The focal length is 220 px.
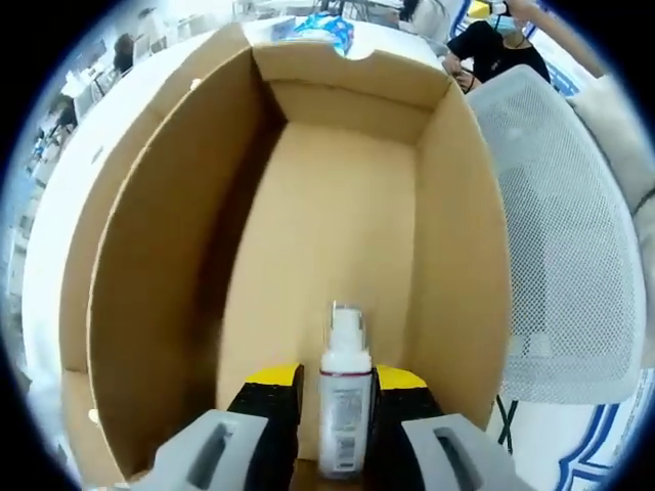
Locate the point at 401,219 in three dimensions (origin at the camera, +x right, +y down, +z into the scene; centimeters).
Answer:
(5.0, -3.7, 16.0)

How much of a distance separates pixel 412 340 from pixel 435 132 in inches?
5.99

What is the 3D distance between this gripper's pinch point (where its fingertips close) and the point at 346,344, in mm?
26

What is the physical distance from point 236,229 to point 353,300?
97mm

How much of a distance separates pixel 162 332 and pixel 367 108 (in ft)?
0.716

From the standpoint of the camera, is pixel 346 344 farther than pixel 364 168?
No

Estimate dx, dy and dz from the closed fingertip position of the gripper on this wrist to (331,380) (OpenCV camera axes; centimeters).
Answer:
(-0.1, 0.4, -3.0)

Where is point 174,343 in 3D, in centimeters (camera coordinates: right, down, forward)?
(-10.1, 4.7, 9.8)

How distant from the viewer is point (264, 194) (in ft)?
0.497

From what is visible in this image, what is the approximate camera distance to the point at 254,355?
0.127 m

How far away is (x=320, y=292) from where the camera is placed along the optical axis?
0.141 metres

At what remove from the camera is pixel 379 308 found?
143 millimetres

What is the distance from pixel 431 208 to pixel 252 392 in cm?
14.7

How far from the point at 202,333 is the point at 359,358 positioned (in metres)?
0.109

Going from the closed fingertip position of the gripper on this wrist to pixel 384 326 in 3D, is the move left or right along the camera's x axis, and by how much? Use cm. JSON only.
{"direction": "right", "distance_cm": 3.4}

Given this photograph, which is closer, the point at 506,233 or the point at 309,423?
the point at 506,233

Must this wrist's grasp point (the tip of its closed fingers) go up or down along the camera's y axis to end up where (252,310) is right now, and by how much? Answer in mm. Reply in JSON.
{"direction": "up", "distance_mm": 21}

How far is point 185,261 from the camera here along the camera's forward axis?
107 millimetres

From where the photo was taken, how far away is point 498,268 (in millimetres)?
64

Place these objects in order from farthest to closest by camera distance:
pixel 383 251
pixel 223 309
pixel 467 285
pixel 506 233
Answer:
pixel 383 251
pixel 223 309
pixel 467 285
pixel 506 233

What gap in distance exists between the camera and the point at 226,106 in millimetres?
100

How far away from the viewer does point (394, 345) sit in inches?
5.42

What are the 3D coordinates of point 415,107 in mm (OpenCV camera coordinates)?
(63, -129, 131)

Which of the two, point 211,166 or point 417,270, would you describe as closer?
point 211,166

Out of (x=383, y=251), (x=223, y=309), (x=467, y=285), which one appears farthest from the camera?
(x=383, y=251)

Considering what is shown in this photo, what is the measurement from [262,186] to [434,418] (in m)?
0.176

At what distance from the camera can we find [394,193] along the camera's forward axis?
164 millimetres
